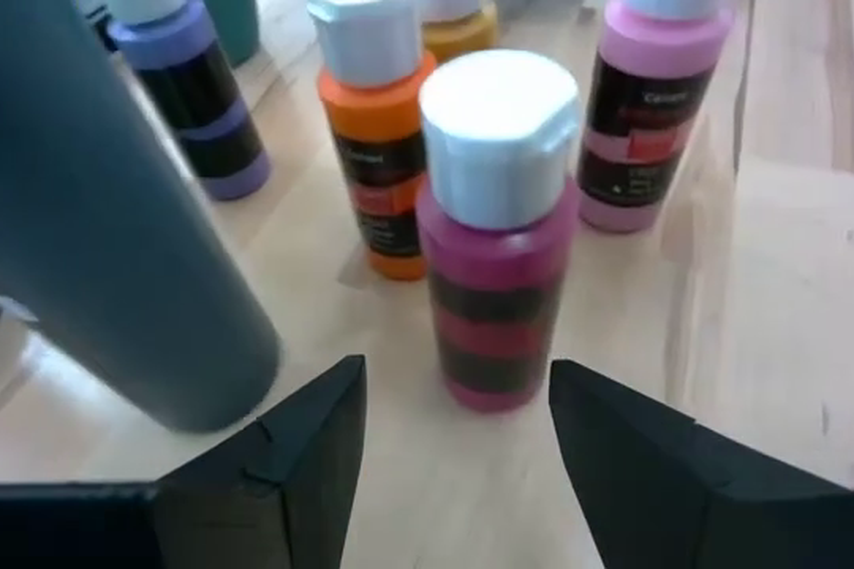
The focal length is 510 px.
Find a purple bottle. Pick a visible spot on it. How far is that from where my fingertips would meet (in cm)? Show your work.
Where the fingertips would meet: pixel (460, 378), depth ≈ 11.0 cm
Purple bottle: pixel (163, 37), depth ≈ 17.0 cm
Forward = object depth - fingertip depth = 17.0 - 11.0 = 6.0 cm
Right of the fingertips ≈ -9.4 cm
Down from the fingertips ≈ -10.4 cm
Distance = √(forward² + right² + down²) = √(6.0² + (-9.4)² + (-10.4)²) = 15.2 cm
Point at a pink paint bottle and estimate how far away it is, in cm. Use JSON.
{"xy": [663, 33], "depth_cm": 13.3}
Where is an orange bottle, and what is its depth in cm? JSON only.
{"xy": [378, 64], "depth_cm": 12.5}
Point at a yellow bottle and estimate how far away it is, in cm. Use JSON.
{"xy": [473, 37], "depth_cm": 14.9}
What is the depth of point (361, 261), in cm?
19.9
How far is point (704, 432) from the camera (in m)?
0.07
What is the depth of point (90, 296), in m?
0.11
